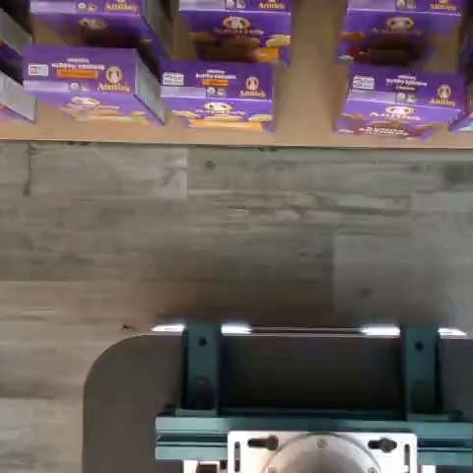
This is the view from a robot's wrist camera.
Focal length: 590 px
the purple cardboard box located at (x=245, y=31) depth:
30.8 inches
